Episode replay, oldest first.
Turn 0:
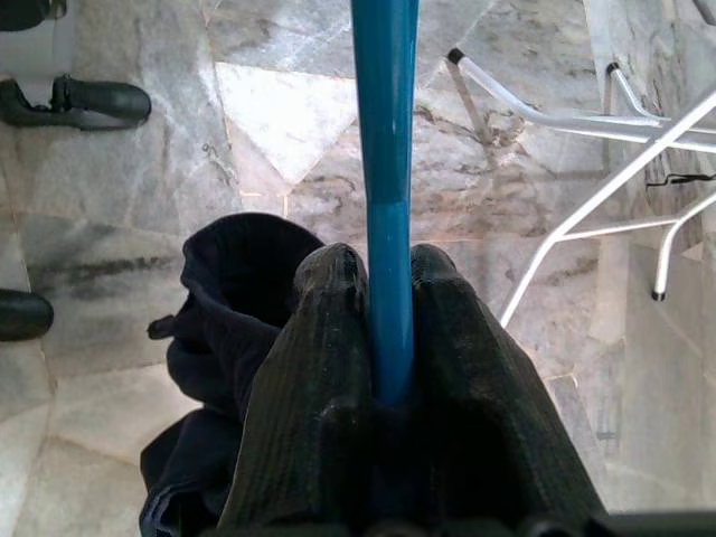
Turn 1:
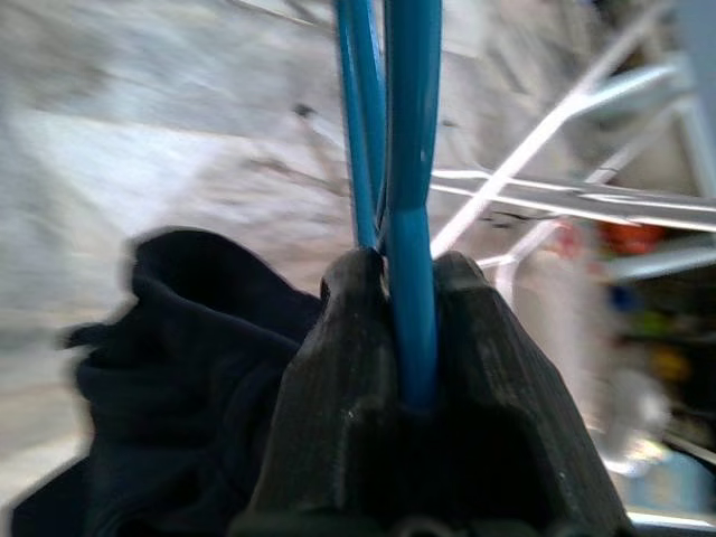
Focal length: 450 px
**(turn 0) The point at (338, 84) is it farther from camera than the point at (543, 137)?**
no

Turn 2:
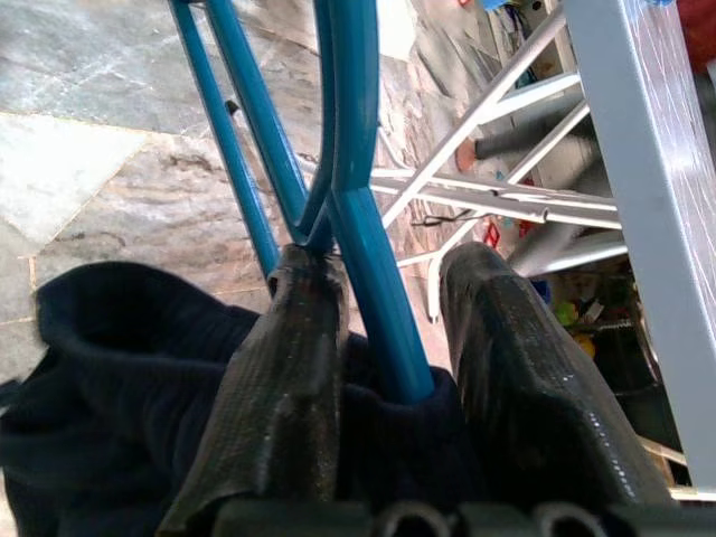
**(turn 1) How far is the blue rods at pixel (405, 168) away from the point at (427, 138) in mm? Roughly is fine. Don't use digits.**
five millimetres

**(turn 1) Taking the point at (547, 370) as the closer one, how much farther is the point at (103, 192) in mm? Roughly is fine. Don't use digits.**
six hundred ninety-two millimetres

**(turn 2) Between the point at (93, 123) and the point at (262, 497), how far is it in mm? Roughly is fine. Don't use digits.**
eight hundred seventy-two millimetres

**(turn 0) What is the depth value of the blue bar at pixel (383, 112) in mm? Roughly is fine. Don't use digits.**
sixty-four millimetres

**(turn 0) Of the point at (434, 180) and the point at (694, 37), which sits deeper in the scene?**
the point at (694, 37)

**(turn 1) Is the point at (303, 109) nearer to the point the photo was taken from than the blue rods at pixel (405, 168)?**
no

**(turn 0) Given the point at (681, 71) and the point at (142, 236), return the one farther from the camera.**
the point at (681, 71)

